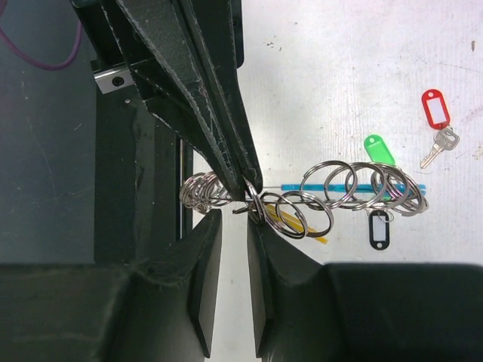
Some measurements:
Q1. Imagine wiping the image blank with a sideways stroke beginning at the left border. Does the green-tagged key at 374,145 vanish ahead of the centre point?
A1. No

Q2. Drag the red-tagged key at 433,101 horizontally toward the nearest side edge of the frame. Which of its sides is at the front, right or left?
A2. Right

